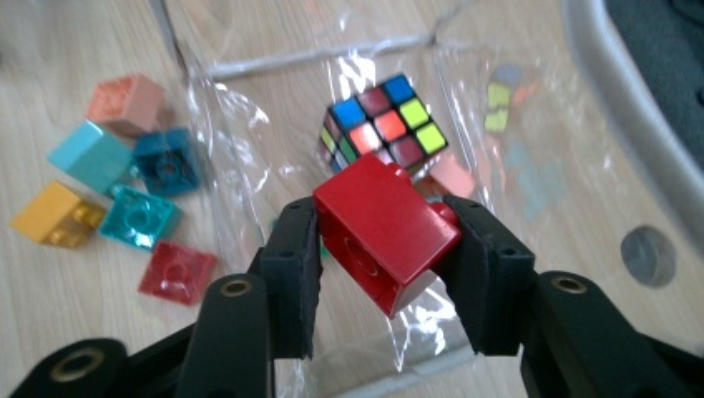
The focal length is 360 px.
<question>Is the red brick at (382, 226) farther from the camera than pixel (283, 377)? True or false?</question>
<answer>False.</answer>
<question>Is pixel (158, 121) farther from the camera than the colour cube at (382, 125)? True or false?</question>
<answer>True.</answer>
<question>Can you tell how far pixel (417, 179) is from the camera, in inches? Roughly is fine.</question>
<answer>Approximately 10 in.</answer>
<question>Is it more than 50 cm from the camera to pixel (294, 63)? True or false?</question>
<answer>False.</answer>
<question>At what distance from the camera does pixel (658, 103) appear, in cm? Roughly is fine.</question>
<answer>It's 120 cm away.</answer>
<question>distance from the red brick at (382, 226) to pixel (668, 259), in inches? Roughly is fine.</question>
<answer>Roughly 13 in in a straight line.</answer>
